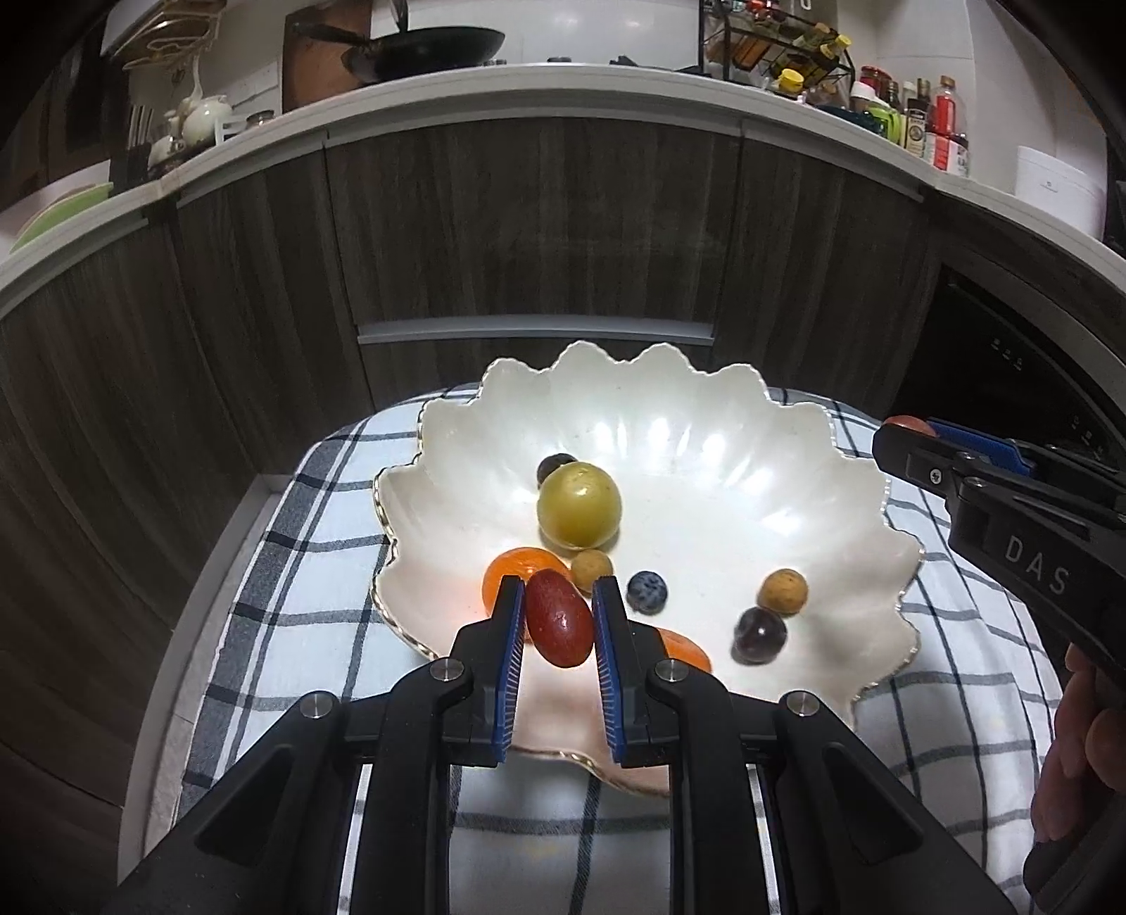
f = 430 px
Would the blueberry located at (760, 633) need a longer hook than the red oval fruit located at (561, 623) to pull it in to the camera?
Yes
Drag the white scalloped bowl located at (737, 487) horizontally toward the nearest side edge of the frame. Which of its sides is at the back, right or left?
Left
If the camera were focused on the yellow-green round fruit located at (580, 500), would switching to the red oval fruit located at (561, 623) mean focusing farther away?
No
If a laser pointer held at the blueberry located at (760, 633) put its dot on the red oval fruit located at (561, 623), in which direction across the image was it shining, left or right?
Left
If I push the white scalloped bowl located at (737, 487) from its right side, will it move toward the centre or away from the centre of the photo?
Toward the centre
Between the yellow-green round fruit located at (580, 500) and the blueberry located at (760, 633), which would min() with key set to pixel x return, the yellow-green round fruit located at (580, 500) or the blueberry located at (760, 633)?
The yellow-green round fruit
